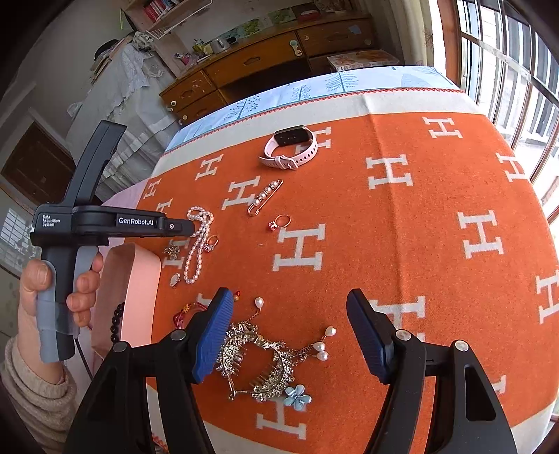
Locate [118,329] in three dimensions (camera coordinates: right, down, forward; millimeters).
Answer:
(-284, 149, 248)

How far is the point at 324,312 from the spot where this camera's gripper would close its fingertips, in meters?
0.049

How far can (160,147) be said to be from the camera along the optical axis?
1.151 metres

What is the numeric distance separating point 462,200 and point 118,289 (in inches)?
19.69

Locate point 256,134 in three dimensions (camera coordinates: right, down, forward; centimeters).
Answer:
(-5.1, -16.8, 30.9)

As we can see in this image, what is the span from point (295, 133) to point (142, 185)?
773 millimetres

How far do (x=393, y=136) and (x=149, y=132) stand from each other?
1417mm

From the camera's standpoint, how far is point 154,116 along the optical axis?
979mm

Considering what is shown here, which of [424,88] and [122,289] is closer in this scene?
[424,88]

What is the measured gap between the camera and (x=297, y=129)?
0.792 feet

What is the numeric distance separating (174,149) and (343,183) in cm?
42.8

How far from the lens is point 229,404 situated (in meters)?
0.152

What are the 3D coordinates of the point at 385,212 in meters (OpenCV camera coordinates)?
(0.087, -0.025, 0.179)

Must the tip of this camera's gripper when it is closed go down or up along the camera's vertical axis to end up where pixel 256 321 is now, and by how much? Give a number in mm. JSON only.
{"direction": "down", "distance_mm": 36}

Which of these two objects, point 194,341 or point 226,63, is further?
point 226,63

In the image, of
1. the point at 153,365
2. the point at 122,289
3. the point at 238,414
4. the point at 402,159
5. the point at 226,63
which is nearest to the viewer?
the point at 153,365

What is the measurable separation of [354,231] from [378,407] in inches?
5.91

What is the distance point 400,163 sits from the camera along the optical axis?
194 mm

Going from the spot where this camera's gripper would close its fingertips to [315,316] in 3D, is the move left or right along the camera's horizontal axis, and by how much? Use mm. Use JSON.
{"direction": "right", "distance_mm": 20}

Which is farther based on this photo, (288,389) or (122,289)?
(122,289)

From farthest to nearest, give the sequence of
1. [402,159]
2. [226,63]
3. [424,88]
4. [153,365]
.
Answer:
[226,63] > [424,88] > [402,159] > [153,365]

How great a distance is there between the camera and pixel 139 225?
0.143 m

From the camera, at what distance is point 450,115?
0.635 ft

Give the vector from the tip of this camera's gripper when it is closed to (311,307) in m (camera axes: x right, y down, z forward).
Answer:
(0.017, 0.018, 0.040)

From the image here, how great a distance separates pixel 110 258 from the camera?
27.4 cm

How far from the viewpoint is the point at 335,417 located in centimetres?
12.1

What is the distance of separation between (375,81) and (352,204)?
0.907 ft
